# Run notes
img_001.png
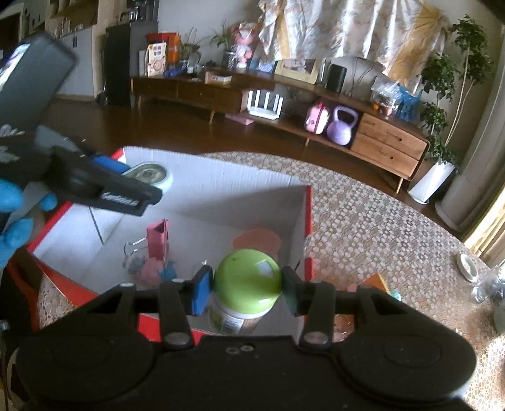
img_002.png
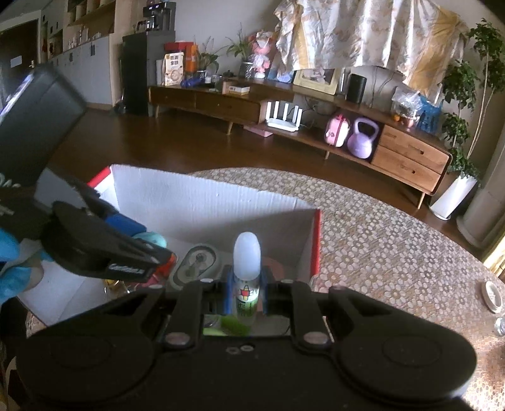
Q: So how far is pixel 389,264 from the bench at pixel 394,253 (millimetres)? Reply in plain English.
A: I'd say 35 millimetres.
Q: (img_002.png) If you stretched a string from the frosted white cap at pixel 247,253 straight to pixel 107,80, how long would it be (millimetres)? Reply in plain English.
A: About 2989 millimetres, straight-line.
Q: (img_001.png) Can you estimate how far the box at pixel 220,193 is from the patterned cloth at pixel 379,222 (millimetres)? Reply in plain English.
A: Just about 334 millimetres.
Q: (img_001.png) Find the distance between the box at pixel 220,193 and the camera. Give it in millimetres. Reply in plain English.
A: I'd estimate 335 millimetres.
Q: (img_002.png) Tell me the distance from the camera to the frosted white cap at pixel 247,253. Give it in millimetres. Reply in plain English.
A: Around 119 millimetres.
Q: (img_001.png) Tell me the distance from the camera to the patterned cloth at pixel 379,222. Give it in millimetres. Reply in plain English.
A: 440 millimetres or so.
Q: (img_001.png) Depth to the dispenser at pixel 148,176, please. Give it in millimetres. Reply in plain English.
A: The depth is 241 millimetres.
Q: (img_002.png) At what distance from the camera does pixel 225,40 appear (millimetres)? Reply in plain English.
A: I'd estimate 1650 millimetres.
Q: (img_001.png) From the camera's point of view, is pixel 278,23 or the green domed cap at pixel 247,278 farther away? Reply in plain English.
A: Pixel 278,23 is further.
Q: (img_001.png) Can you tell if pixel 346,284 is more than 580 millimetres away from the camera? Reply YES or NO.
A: NO
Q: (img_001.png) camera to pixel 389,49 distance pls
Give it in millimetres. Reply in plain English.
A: I'd say 1060 millimetres.
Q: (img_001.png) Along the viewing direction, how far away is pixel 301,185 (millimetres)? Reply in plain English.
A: Maybe 304 millimetres.
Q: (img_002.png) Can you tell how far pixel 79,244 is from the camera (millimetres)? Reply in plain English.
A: The depth is 94 millimetres.
